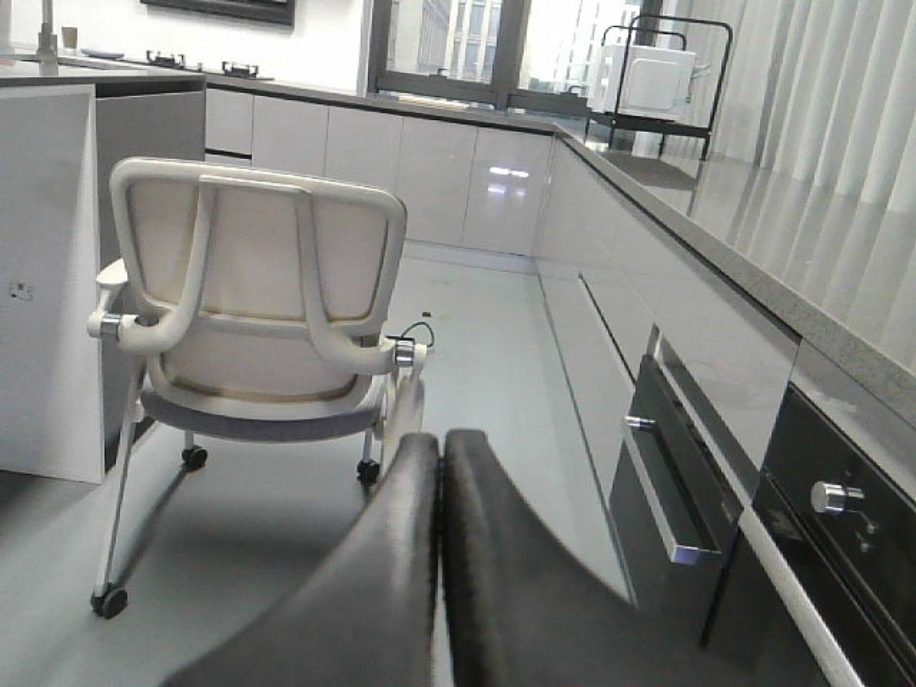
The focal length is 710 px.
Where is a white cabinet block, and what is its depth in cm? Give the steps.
Pixel: (291, 129)
Endpoints: (254, 132), (325, 140)
Apparent size = √((325 − 254)² + (140 − 132)²) = 71 px
Actual size ≈ 38.4 cm
Depth = focal length × actual size ÷ apparent size = 710 × 38.4 ÷ 71 = 384.0 cm
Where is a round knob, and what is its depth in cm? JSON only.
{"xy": [832, 500], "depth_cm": 70.8}
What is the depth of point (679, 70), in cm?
253.6
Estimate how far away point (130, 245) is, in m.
1.084
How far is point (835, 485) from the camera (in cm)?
70.6
